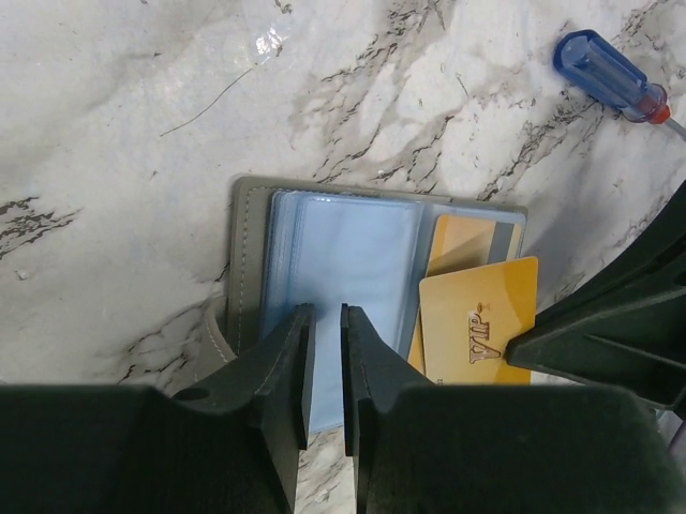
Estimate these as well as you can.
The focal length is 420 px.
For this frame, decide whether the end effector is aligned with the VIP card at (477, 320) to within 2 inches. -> No.
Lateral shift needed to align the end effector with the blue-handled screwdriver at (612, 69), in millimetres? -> right 148
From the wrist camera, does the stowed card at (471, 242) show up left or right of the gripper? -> right
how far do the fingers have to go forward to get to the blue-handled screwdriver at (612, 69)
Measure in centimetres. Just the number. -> 14
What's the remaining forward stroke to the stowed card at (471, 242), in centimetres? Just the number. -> 5
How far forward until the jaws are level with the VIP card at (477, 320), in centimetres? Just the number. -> 2
